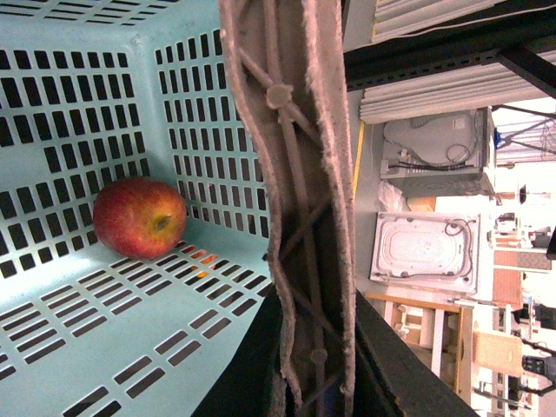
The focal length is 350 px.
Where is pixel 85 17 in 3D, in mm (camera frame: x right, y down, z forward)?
(-145, -147, 260)

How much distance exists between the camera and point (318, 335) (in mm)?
71

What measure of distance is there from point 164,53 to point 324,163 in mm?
289

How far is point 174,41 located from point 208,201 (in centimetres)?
14.4

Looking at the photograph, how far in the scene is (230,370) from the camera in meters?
0.064

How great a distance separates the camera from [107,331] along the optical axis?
0.804 ft

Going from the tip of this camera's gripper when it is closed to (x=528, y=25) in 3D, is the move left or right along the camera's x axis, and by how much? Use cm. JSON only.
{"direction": "right", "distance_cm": 43.5}

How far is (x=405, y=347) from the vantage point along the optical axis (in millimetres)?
69

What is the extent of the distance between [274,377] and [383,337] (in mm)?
24

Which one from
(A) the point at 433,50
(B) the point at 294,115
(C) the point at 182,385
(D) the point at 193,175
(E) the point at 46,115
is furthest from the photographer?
(A) the point at 433,50

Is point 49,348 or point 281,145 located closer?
point 281,145

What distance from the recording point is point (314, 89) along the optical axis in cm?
6.9

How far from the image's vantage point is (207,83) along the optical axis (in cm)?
29.1

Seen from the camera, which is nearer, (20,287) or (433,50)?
(20,287)

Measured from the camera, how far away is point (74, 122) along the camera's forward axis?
11.24 inches

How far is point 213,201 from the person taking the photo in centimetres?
33.6

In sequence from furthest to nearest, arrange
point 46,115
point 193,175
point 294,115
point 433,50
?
point 433,50 > point 193,175 > point 46,115 > point 294,115

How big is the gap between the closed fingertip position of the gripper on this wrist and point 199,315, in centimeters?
18.1

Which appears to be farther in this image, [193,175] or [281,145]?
[193,175]

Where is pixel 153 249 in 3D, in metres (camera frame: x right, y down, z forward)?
(-0.108, 0.032, 0.301)

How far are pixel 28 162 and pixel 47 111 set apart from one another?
0.140 feet

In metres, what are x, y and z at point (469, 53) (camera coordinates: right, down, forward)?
(0.375, -0.311, 0.671)

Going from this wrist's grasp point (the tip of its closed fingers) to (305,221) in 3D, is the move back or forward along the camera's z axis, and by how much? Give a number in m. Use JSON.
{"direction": "back", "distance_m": 0.029}

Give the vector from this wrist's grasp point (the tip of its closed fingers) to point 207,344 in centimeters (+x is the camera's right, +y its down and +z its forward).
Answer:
(-5.7, 6.8, 13.4)

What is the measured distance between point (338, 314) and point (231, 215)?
10.41 inches

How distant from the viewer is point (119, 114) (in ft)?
1.032

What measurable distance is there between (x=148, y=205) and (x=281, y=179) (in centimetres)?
24.3
